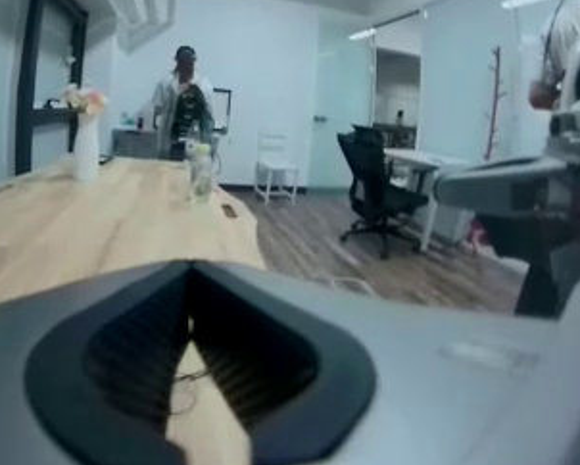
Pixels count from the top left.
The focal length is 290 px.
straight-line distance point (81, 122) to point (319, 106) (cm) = 331
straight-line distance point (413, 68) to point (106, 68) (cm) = 346
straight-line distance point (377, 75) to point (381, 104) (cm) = 41
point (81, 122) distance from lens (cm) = 74
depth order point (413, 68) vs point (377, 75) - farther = point (377, 75)
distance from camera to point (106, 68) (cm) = 173
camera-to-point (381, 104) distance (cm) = 388
